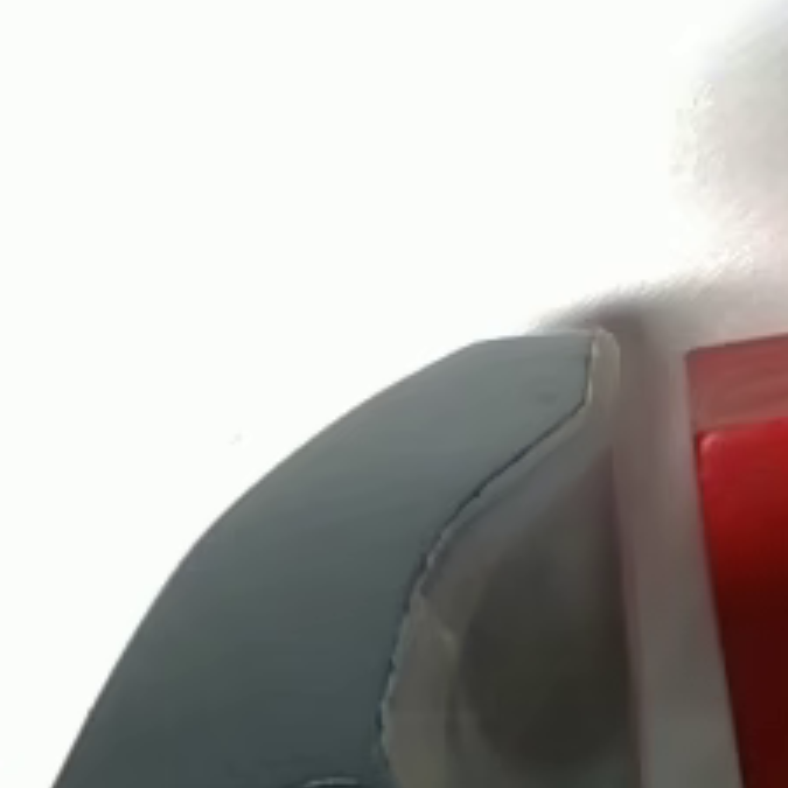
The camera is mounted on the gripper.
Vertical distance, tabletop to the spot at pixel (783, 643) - 4.2 cm.
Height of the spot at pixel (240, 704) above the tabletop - 7.9 cm.
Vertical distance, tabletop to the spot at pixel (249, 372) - 0.0 cm.
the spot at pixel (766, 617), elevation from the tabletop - 4.2 cm.
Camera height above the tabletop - 15.5 cm.
